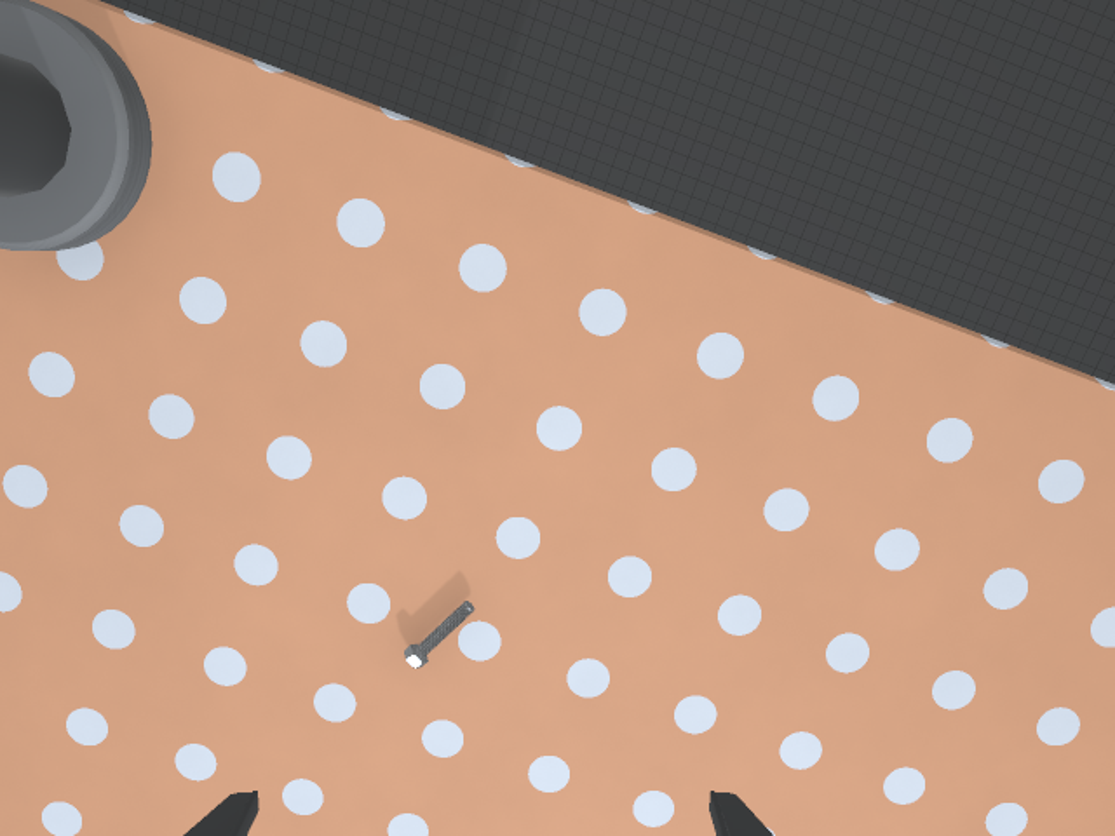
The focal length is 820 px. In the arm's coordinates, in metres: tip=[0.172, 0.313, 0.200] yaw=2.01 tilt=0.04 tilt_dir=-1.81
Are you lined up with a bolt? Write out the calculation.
Bolt: pixel (436, 636)
Spot straight below the gripper: (529, 507)
Gap right in the picture ~ -0.038 m
Gap up in the picture ~ -0.056 m
Picture right, in the arm's axes = (cos(yaw), sin(yaw)) = (cos(2.01), sin(2.01)) = (-0.425, 0.905)
Picture up, in the arm's axes = (-sin(yaw), cos(yaw)) = (-0.905, -0.425)
Move = gap right * picture right + gap up * picture up = -0.038 * (-0.425, 0.905) + (-0.056) * (-0.905, -0.425) = (0.067, -0.011) m
Goal = tip + move = (0.172, 0.313) + (0.067, -0.011) = (0.239, 0.302) m
Distance to move = sqrt(0.067**2 + (-0.011)**2) = 0.068 m
Lined up (within 0.02 m)? 0.068 >= 0.02, so no
